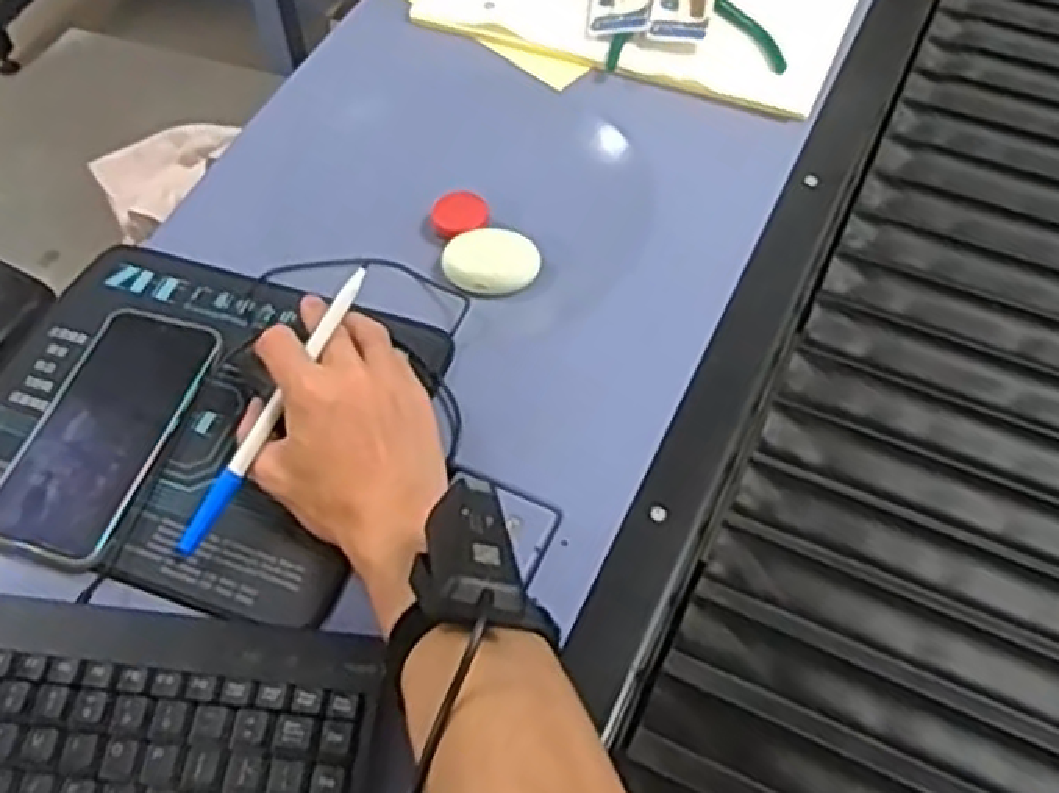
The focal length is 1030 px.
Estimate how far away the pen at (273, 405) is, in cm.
53.9
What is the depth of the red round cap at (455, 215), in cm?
70.2
